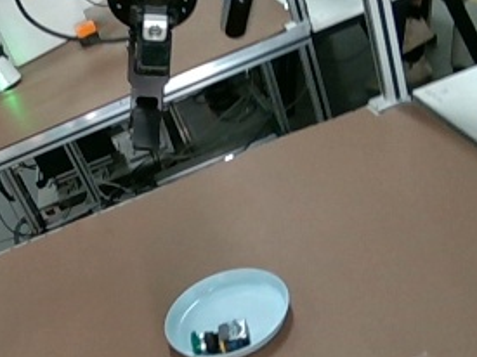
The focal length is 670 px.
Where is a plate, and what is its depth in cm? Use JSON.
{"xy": [250, 295], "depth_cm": 98.2}
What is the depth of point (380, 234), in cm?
100.9
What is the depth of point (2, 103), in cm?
240.8
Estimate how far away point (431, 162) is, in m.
1.11
